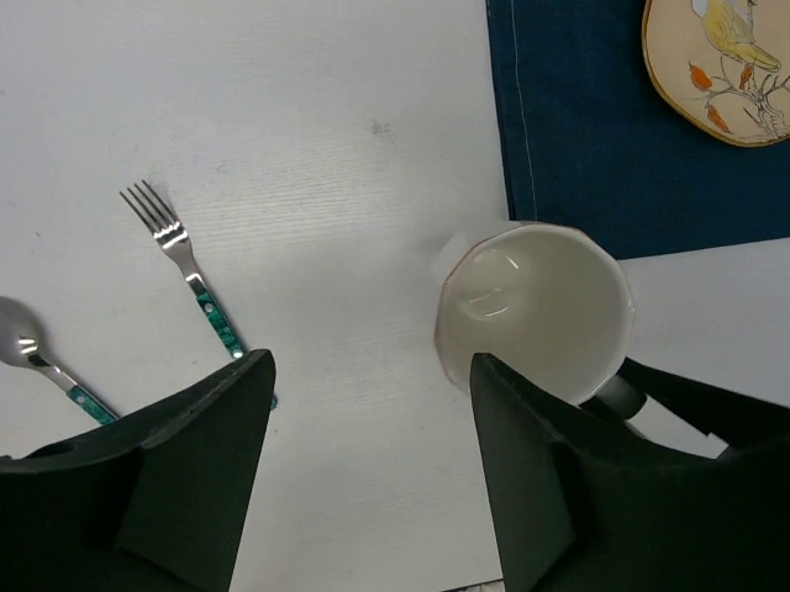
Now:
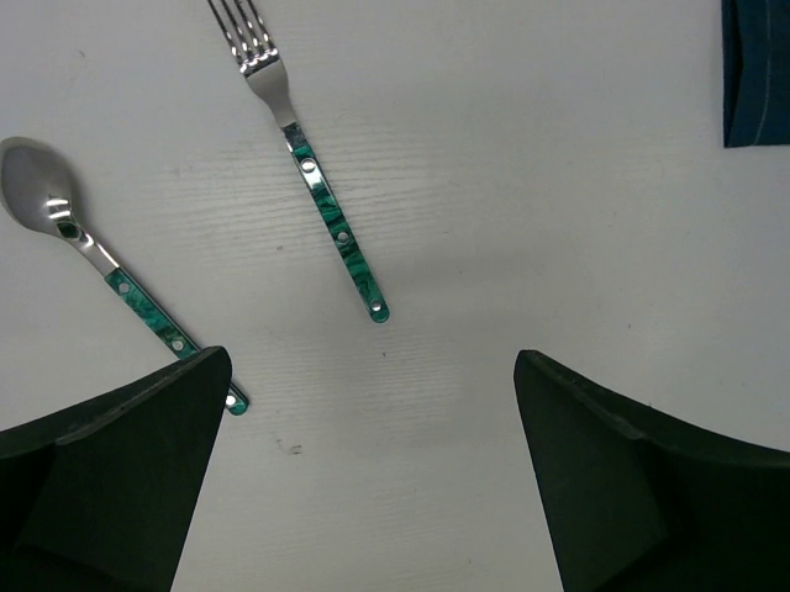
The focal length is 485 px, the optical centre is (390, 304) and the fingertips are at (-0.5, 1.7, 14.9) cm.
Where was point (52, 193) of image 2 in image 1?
[22, 334]
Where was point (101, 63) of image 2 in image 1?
[53, 241]
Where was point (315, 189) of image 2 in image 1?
[215, 323]
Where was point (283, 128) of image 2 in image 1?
[188, 281]
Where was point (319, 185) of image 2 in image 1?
[217, 320]
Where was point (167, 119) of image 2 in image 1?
[104, 278]
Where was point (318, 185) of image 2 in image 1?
[217, 320]
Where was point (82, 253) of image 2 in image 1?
[48, 377]
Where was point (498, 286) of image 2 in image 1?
[354, 378]
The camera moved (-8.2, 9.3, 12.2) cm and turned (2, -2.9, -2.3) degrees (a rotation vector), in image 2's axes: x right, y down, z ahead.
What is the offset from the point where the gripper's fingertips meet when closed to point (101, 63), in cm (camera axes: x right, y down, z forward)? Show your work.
Same point in image 1: (53, 241)
Lens distortion: small
Corrected for the turn = (53, 241) rotated by (-2, 2.9, 2.3) degrees = (92, 247)
Disparity in y = 247 - 63 = 184 px
Pixels from centre = 247 - 304 = -57 px
Depth = (focal length * move down - pixels from centre * move ahead) / disparity = (485 * 9.3 - (-57) * 12.2) / 184 = (4510.5 - (-695.4)) / 184 = 5205.9 / 184 = 28.3 cm
Right of the camera ~ -17.1 cm
Down from the camera ~ -14.3 cm
Offset = (right, down, depth) - fingertips = (-17.1, -14.3, 28.3) - (-0.5, 1.7, 14.9) = (-16.6, -16.0, 13.4) cm
Between the fingers? no
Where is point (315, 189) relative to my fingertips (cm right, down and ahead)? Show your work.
Same point in image 1: (215, 323)
Lens distortion: small
Corrected for the turn = (215, 323) rotated by (-2, 2.9, 2.3) degrees = (241, 333)
Disparity in y = 333 - 189 = 144 px
Pixels from centre = 333 - 304 = 29 px
Depth = (focal length * move down - pixels from centre * move ahead) / disparity = (485 * 9.3 - 29 * 12.2) / 144 = (4510.5 - 353.8) / 144 = 4156.7 / 144 = 28.9 cm
Right of the camera = (x - centre x) * depth / focal length = (315 - 390) * 28.9 / 485 = -4.5 cm
Down from the camera = (y - centre y) * depth / focal length = (189 - 304) * 28.9 / 485 = -6.9 cm
Offset = (right, down, depth) - fingertips = (-4.5, -6.9, 28.9) - (-0.5, 1.7, 14.9) = (-4.0, -8.6, 14.0) cm
Between the fingers? no
